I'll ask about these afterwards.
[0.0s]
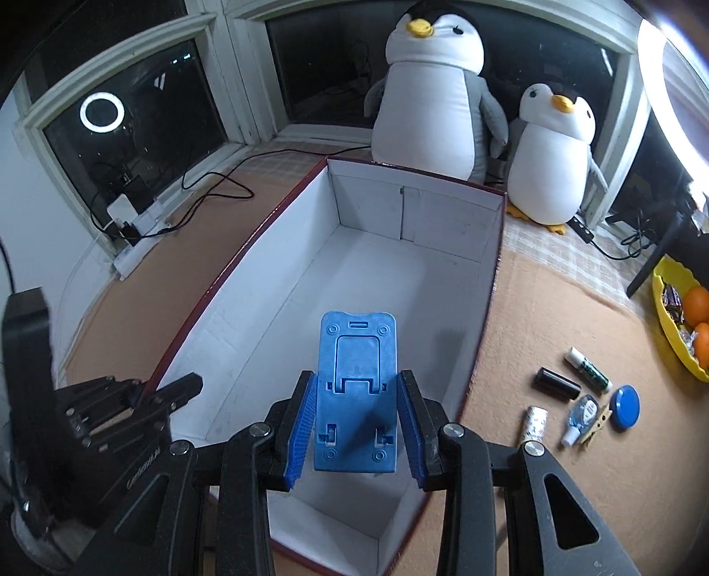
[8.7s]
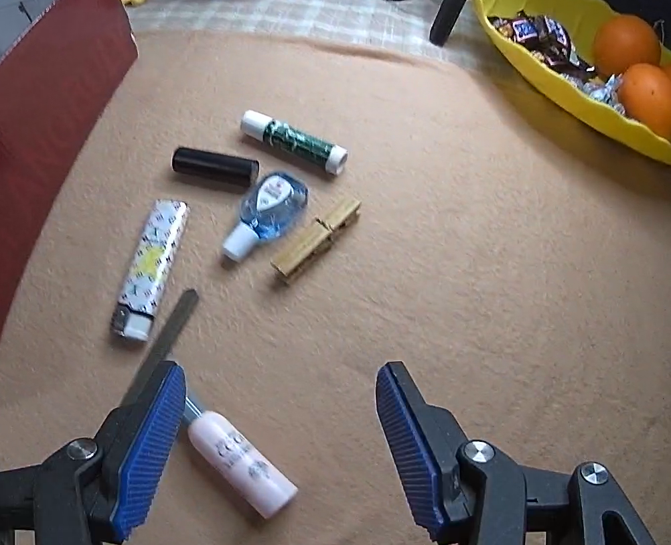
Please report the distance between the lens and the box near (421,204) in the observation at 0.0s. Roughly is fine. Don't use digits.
twenty-seven centimetres
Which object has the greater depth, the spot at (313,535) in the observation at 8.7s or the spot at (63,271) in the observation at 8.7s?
the spot at (63,271) in the observation at 8.7s
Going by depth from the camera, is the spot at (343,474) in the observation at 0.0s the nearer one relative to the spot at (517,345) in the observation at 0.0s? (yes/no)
yes
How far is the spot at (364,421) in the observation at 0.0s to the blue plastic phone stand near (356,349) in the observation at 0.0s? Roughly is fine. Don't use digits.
three centimetres
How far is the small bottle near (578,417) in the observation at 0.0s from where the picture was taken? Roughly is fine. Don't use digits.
eighteen centimetres
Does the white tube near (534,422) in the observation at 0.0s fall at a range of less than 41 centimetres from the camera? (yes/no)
yes
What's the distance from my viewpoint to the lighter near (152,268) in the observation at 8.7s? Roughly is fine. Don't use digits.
twenty centimetres
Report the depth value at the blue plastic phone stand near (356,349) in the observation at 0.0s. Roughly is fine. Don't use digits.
thirteen centimetres
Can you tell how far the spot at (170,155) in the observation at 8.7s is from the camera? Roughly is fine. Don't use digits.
twenty-five centimetres
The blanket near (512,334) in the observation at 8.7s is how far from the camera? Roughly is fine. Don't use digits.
twenty-one centimetres
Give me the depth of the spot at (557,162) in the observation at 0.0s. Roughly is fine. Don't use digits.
twenty-four centimetres
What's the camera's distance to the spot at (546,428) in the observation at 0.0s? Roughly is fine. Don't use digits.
nineteen centimetres
